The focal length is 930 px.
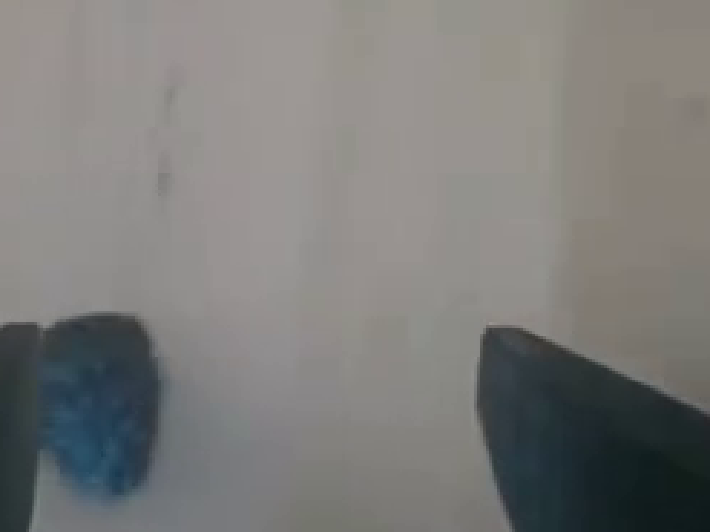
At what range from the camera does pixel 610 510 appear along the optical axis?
3.54 inches

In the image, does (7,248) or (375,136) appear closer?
(7,248)

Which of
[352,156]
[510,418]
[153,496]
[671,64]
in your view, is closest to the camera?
[510,418]

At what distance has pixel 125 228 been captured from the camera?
155 millimetres

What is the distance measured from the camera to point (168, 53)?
0.164 m

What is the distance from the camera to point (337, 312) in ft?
0.534

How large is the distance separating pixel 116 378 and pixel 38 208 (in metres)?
0.036

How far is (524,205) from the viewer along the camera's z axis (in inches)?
7.01

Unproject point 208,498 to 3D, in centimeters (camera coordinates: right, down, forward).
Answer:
(-2.4, 3.7, 14.9)

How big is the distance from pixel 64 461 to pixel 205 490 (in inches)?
0.95

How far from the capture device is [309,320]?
0.161m

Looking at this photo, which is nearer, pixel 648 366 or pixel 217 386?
pixel 217 386

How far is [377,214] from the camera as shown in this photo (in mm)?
169

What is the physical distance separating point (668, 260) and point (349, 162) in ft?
0.200

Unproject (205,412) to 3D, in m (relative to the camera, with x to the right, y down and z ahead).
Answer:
(-0.025, 0.024, 0.152)

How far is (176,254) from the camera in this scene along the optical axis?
0.156 meters

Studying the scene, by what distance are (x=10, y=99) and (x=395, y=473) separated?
9.1 cm

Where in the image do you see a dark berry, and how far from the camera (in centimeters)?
(99, 404), 13.3 centimeters
